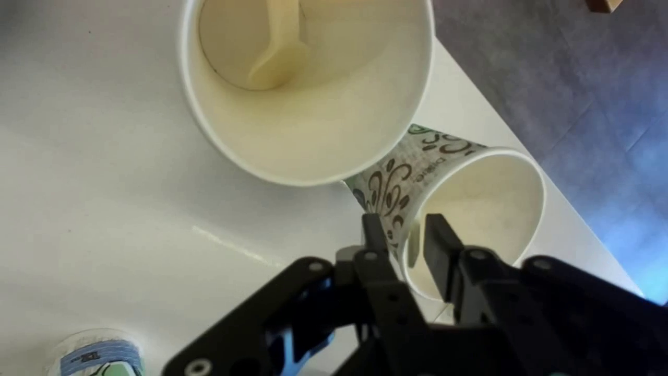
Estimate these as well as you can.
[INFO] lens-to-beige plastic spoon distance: 19.2 centimetres
